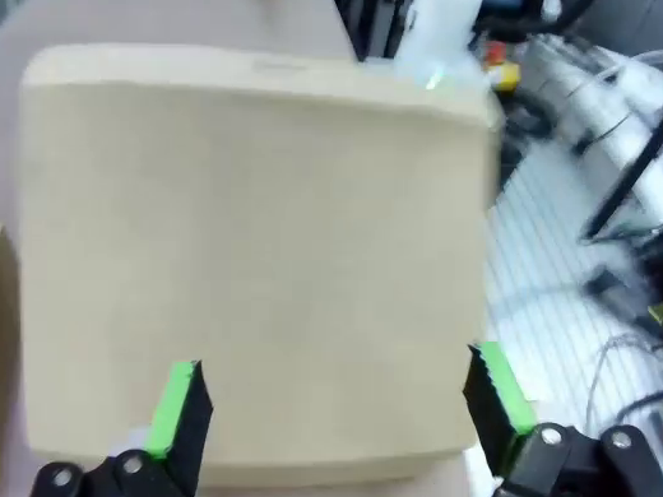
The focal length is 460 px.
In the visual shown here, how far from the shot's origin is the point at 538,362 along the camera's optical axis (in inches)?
21.44

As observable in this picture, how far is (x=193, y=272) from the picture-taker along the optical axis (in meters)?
0.200

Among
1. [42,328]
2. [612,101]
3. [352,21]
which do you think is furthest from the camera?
[352,21]

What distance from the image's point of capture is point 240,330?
20.7cm

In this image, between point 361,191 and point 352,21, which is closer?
point 361,191

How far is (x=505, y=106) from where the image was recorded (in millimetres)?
884

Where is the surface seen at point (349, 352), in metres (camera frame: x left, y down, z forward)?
(-0.009, 0.050, 0.220)

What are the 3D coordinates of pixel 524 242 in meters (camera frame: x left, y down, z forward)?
(-0.297, -0.009, 0.670)

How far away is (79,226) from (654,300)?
772 mm

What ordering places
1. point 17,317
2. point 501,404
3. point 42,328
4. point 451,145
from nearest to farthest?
point 501,404
point 42,328
point 451,145
point 17,317

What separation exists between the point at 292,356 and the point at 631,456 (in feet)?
0.521

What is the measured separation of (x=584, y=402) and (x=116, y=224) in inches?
22.64

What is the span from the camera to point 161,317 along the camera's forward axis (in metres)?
0.198

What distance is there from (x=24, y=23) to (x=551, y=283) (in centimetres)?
93.8

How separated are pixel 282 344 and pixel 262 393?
0.026 m

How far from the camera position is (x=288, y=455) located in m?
0.213

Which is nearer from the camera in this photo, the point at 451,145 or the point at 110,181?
the point at 110,181

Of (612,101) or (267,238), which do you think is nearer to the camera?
(267,238)

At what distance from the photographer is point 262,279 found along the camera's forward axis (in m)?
0.208

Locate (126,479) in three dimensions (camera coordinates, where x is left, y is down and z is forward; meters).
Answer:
(0.042, 0.048, 0.081)

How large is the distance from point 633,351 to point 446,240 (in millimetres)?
546

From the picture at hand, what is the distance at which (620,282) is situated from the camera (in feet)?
2.019

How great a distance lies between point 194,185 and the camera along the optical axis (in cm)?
19.7
